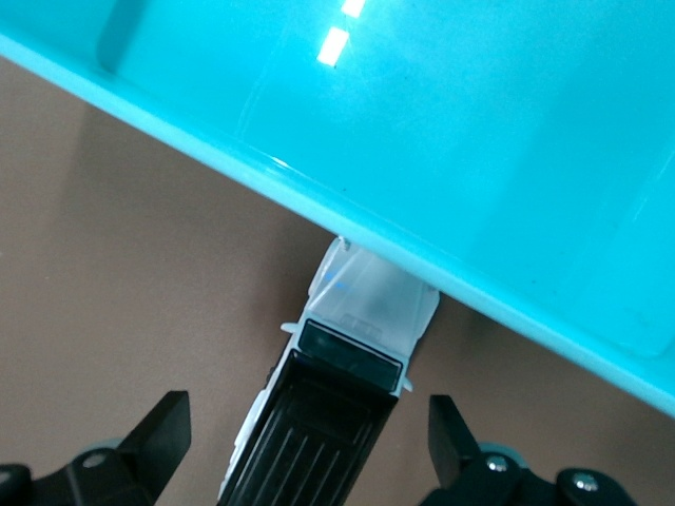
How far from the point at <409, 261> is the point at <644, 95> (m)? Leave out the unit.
0.155

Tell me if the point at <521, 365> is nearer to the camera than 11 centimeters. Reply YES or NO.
NO

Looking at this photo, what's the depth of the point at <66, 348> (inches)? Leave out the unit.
7.9

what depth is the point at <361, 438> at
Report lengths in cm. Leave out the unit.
14.8

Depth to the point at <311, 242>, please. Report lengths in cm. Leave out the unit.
19.1

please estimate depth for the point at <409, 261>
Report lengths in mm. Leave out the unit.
115

